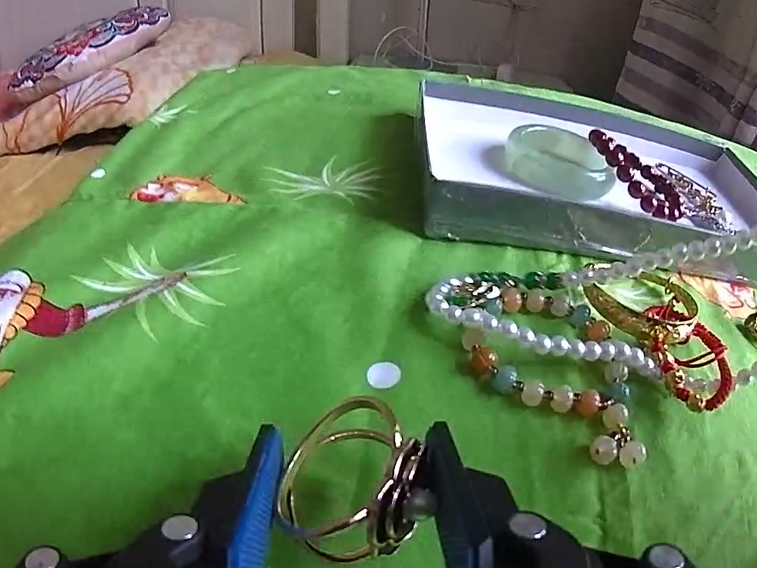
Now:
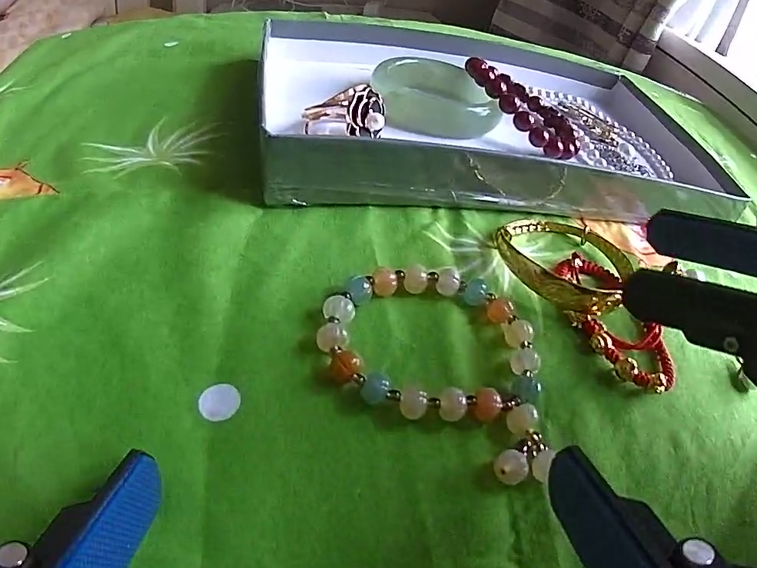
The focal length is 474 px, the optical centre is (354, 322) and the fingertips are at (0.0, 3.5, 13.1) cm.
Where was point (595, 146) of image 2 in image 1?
[697, 212]
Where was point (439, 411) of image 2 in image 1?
[551, 402]
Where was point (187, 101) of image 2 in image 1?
[354, 143]
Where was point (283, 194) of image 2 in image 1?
[441, 228]
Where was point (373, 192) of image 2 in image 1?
[512, 234]
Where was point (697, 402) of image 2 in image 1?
out of view
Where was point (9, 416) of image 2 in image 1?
[199, 367]
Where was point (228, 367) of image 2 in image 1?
[391, 351]
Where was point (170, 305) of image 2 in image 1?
[346, 302]
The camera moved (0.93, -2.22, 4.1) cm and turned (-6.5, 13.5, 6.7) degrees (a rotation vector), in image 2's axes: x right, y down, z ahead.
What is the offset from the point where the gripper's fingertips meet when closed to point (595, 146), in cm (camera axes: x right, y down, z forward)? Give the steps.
In image 1: (697, 212)
Lens distortion: too large to triangulate
Depth: about 25.4 cm
Right of the camera: about 15.1 cm
Down from the camera: about -11.0 cm
From the fingertips = (right, down, depth) - fingertips = (15.1, -11.0, 25.4) - (0.0, 3.5, 13.1) = (15.1, -14.5, 12.3) cm
Between the fingers? no
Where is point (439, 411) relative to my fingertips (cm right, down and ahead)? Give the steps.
In image 1: (551, 402)
Lens distortion: large, but it mostly cancels out here
Without the rotation = (551, 402) rotated by (6.5, -13.5, -6.7) degrees = (433, 329)
Parallax in y = 329 - 411 = -82 px
Pixels from centre = 329 - 322 = 7 px
Depth = (focal length * move down - pixels from centre * move ahead) / parallax = (474 * (-2.22) - 7 * 4.1) / (-82) = (-1052.28 - 28.7) / (-82) = -1080.98 / (-82) = 13.2 cm
Right of the camera = (x - centre x) * depth / focal length = (439 - 354) * 13.2 / 474 = 2.4 cm
Down from the camera = (y - centre y) * depth / focal length = (411 - 322) * 13.2 / 474 = 2.5 cm
From the fingertips = (right, down, depth) - fingertips = (2.4, 2.5, 13.2) - (0.0, 3.5, 13.1) = (2.4, -1.0, 0.1) cm
Between the fingers? maybe
